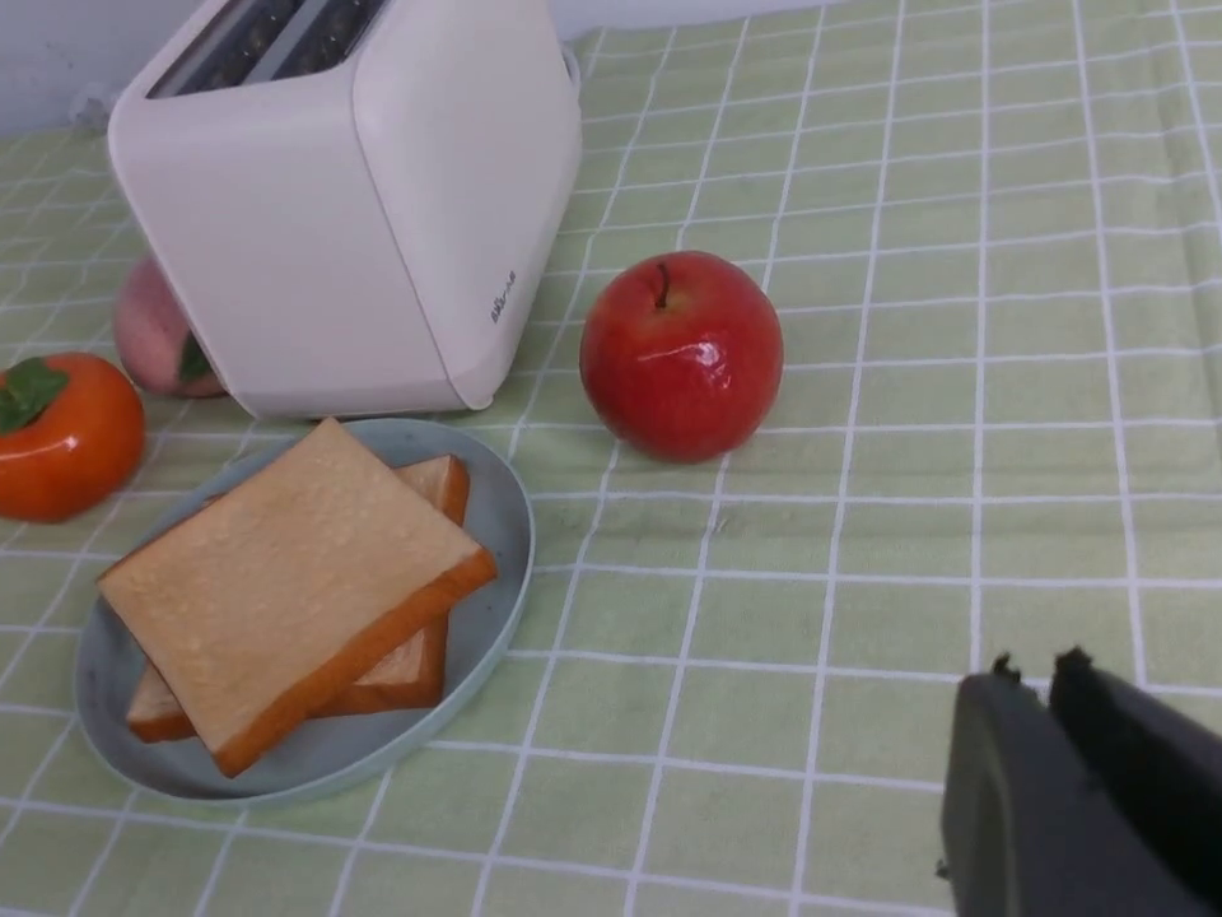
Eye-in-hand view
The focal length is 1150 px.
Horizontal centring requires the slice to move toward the right.
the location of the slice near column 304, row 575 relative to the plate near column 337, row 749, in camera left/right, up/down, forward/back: 1.8 cm to the left, 6.0 cm up and 2.4 cm forward
